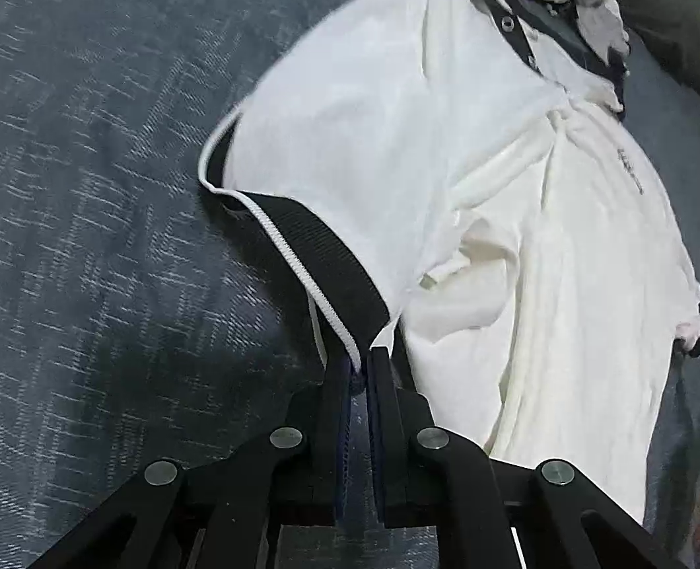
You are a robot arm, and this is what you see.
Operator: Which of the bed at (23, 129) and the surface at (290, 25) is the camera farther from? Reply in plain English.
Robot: Looking at the bed at (23, 129) and the surface at (290, 25), the one further back is the surface at (290, 25).
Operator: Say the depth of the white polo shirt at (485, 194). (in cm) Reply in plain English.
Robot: The white polo shirt at (485, 194) appears at a camera distance of 21.0 cm.
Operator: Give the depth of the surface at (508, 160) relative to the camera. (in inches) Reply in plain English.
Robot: In camera coordinates, the surface at (508, 160) has a depth of 9.0 in.
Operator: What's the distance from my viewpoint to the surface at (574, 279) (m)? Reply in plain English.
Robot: In this image, the depth of the surface at (574, 279) is roughly 0.231 m.
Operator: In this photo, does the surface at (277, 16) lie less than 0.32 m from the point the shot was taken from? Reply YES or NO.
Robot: YES.
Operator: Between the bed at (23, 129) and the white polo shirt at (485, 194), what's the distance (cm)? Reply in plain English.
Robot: The estimated distance from the white polo shirt at (485, 194) to the bed at (23, 129) is 22.7 cm.
